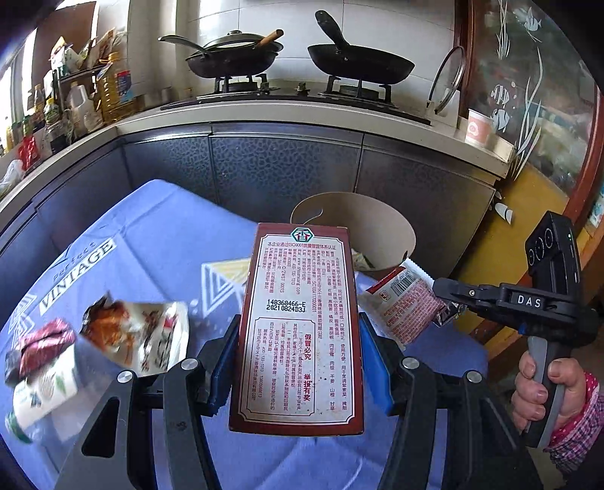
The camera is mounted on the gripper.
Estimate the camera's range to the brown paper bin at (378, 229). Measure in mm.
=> Estimated at 440 mm.
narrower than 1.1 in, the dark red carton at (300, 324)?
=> nope
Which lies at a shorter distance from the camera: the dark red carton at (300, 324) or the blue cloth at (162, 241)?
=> The dark red carton.
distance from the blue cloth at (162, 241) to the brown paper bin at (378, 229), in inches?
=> That's roughly 15.0 in.
